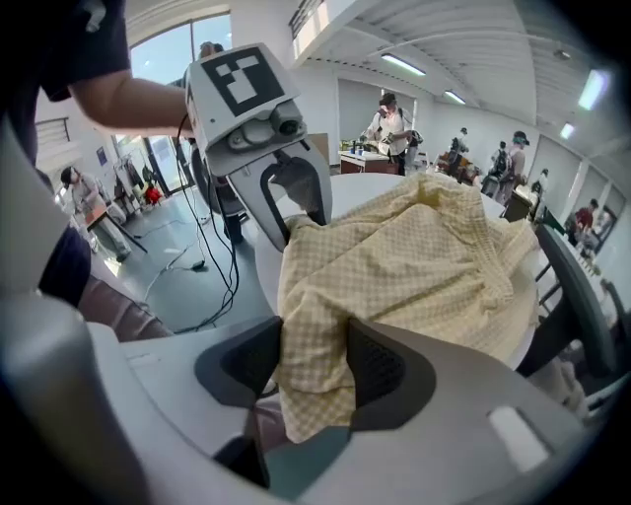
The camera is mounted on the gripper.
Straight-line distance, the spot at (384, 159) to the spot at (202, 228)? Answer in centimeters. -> About 239.5 cm
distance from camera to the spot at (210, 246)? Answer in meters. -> About 1.275 m
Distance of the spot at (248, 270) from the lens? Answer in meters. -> About 1.063 m
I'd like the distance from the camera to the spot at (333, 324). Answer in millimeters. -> About 93 mm
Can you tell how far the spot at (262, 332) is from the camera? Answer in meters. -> About 0.068 m
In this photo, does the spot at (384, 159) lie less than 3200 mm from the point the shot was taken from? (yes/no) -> Yes
